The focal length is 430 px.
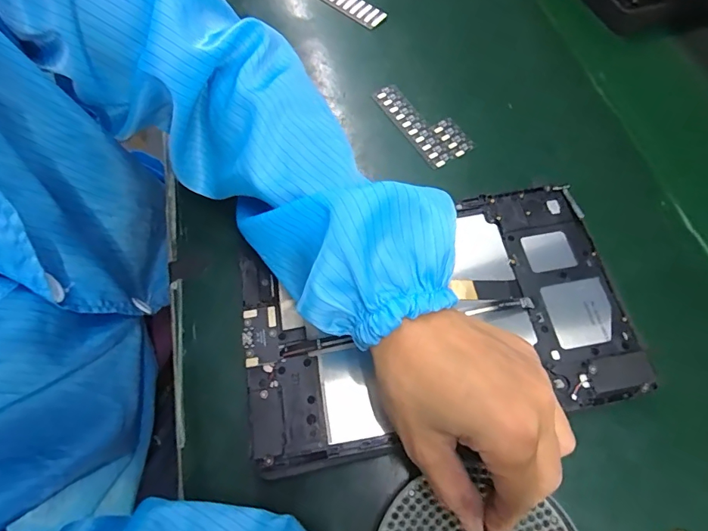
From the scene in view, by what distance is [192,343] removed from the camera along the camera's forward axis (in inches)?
11.94

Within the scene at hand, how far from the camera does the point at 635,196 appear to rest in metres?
0.338

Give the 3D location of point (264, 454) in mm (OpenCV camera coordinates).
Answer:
(-50, 105, 245)

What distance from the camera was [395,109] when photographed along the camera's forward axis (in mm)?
376

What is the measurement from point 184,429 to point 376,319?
0.518ft

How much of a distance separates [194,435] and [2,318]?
123 millimetres

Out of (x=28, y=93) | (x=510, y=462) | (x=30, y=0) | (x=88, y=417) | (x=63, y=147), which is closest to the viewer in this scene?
(x=510, y=462)

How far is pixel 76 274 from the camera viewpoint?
0.888 feet

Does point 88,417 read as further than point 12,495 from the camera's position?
Yes

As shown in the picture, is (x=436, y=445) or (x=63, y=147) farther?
(x=63, y=147)

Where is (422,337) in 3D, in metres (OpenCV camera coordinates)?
(0.033, 0.034, 0.205)

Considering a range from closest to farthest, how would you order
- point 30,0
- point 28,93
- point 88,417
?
1. point 30,0
2. point 28,93
3. point 88,417

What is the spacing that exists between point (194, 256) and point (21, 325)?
121 millimetres

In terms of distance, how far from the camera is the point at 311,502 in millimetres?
261

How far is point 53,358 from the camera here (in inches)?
9.92

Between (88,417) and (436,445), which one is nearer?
(436,445)

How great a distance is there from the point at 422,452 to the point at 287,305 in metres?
0.125

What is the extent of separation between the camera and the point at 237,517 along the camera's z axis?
23.9 centimetres

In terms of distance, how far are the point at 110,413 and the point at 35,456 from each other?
60 millimetres

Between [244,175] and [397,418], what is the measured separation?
157mm

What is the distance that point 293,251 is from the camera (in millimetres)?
243

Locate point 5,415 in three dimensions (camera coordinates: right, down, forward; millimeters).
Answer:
(-200, 86, 257)

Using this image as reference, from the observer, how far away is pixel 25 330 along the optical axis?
229 millimetres
